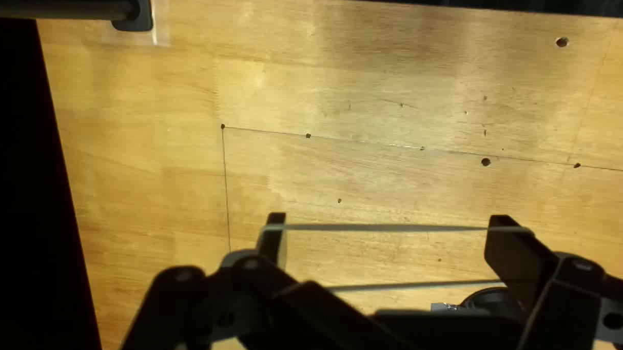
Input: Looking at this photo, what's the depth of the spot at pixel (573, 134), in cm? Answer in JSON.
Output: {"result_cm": 37.4}
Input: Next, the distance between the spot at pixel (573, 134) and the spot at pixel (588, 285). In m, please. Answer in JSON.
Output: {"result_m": 0.335}
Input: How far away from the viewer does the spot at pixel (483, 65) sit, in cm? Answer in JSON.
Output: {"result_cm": 36.4}
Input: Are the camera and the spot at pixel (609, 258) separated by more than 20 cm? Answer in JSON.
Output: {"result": true}
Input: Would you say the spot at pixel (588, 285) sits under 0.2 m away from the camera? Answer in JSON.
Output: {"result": true}
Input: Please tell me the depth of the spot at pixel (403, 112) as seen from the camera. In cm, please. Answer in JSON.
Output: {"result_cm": 39.6}
